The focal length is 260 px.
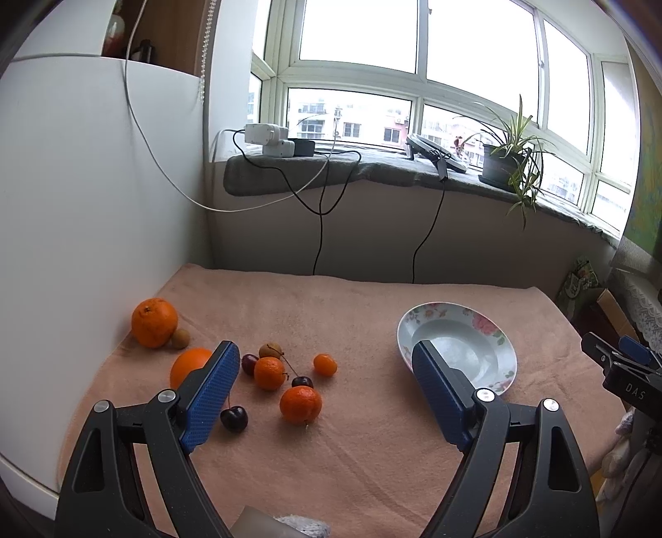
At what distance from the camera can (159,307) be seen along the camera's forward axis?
28.4 cm

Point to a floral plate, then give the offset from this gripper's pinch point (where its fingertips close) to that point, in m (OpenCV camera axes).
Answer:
[492, 331], offset (0.249, 0.049, 0.187)

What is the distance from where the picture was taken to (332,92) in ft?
3.384

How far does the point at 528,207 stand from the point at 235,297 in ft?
2.453

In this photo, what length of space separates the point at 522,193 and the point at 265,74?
107.4 cm

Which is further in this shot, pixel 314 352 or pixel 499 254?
pixel 499 254

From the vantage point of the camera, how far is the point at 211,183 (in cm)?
51.6

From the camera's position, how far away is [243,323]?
0.346 metres

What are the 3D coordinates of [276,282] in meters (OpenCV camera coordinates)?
(-0.087, 0.011, 0.440)

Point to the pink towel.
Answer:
(352, 455)

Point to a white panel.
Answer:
(83, 206)

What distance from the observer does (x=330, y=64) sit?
906 mm

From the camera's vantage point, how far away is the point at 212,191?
1.719 ft

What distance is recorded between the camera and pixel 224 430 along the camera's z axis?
206 mm

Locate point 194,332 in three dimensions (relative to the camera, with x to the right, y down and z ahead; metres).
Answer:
(-0.185, 0.081, 0.319)

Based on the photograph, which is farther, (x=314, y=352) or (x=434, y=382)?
(x=314, y=352)

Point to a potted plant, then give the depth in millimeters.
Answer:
(511, 157), 465 millimeters

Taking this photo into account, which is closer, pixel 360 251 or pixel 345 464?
pixel 345 464

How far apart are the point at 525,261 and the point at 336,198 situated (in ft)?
1.968

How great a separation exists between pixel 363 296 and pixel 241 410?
27.2cm

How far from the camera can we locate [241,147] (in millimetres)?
545
